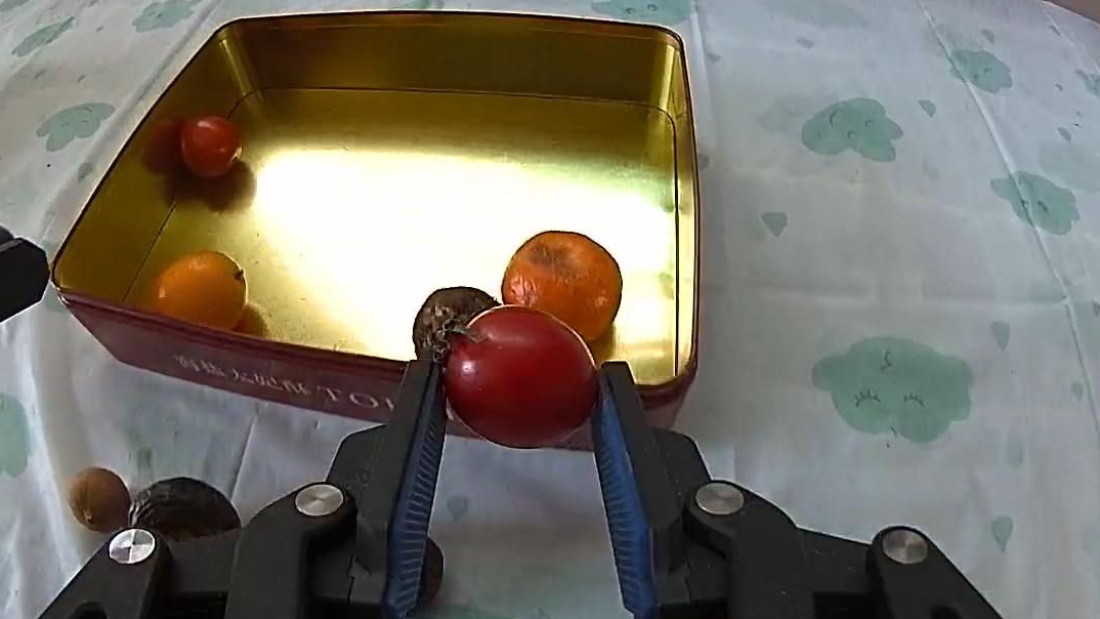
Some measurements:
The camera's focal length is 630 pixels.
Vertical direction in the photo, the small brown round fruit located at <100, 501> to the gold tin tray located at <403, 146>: up.
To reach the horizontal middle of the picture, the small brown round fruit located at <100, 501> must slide right.
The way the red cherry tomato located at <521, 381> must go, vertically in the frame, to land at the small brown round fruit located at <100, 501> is down.
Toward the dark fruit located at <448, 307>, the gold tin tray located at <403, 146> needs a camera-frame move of 31 millimeters right, 65 millimeters down and 87 millimeters back.
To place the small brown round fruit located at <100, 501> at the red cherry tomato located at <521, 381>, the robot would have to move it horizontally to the right in the image.
